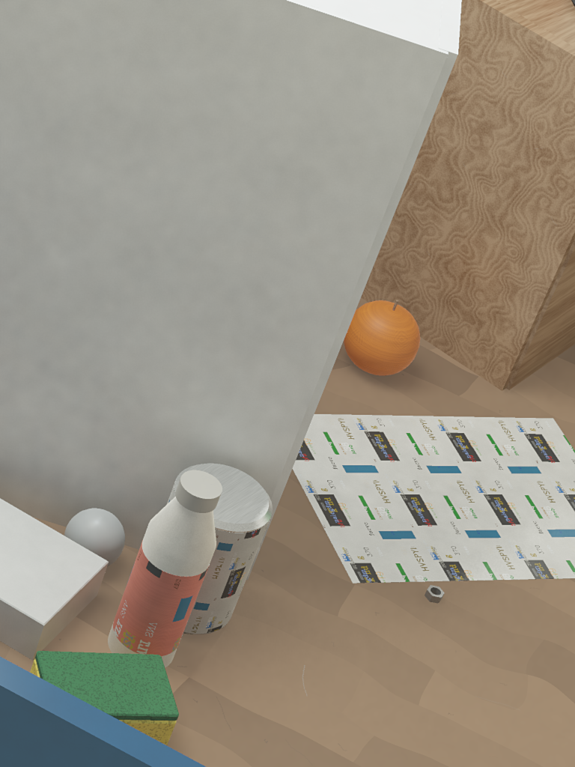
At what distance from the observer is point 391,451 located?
6.169ft

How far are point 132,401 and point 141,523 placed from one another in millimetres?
111

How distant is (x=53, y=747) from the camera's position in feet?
3.989

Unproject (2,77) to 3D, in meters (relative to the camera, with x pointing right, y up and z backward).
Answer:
(-0.190, 0.204, -1.461)

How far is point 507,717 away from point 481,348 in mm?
459

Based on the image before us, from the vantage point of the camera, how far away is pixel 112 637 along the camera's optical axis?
5.146 feet

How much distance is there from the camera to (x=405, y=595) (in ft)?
5.668

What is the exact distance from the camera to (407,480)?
1.853m

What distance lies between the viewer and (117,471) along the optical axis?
1.633 metres

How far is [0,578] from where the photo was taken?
1543 millimetres

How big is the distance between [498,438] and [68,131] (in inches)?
24.30

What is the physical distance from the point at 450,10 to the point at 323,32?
106mm

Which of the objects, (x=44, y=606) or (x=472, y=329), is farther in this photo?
(x=472, y=329)

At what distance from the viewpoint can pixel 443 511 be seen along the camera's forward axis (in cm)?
183.3

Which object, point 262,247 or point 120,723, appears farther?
point 262,247

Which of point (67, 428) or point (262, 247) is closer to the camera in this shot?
point (262, 247)

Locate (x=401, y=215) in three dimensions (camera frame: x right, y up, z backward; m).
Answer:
(0.105, 0.155, -2.011)

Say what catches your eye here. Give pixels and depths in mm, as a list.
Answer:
- ball [97,533]: 1608 mm
- nut [434,594]: 1740 mm
